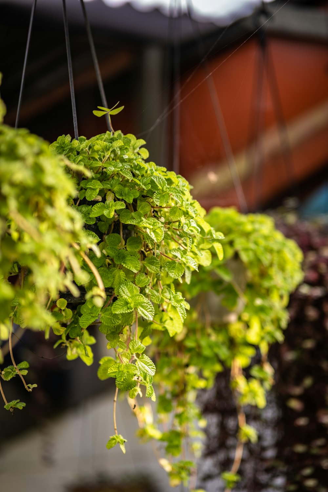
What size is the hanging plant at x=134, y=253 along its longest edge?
12.9 inches
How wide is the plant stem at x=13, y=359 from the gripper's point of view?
0.1 inches
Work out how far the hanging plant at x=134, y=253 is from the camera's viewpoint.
29.6 inches
